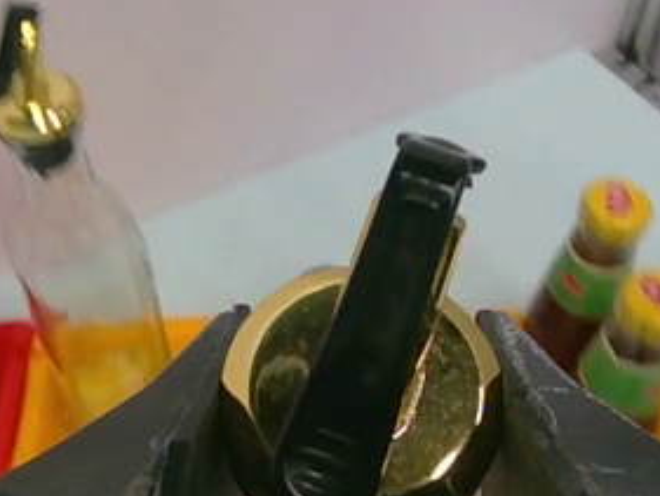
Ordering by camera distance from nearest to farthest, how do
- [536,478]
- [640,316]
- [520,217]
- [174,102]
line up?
1. [536,478]
2. [640,316]
3. [174,102]
4. [520,217]

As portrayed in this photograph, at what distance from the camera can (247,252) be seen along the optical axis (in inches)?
25.34

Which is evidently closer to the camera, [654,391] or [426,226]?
[426,226]

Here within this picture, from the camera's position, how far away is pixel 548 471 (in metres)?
0.084

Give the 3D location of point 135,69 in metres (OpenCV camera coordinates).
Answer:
(-0.119, -0.110, 0.568)

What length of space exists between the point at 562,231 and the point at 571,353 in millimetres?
203

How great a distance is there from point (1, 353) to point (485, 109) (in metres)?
0.415

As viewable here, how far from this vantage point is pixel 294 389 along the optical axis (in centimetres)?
11.7

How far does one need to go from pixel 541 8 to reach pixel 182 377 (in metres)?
0.691

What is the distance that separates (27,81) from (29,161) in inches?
1.46

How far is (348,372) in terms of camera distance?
10.5cm

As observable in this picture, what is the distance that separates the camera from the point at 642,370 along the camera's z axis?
39.8 centimetres

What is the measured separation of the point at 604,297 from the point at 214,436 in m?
0.365

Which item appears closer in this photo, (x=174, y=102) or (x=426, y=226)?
(x=426, y=226)

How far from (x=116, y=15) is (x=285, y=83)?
0.481 ft

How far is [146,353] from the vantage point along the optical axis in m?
0.466

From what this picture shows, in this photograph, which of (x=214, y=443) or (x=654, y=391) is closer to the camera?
(x=214, y=443)

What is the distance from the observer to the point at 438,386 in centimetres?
11.9

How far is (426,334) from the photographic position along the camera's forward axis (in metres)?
0.111

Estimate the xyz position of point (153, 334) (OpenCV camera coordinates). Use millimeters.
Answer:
(-87, 43, 465)

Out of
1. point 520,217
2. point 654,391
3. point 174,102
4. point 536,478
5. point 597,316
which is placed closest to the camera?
point 536,478

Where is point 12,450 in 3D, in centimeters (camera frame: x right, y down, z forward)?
(-15.6, 9.9, 46.1)

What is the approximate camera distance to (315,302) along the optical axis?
126 millimetres
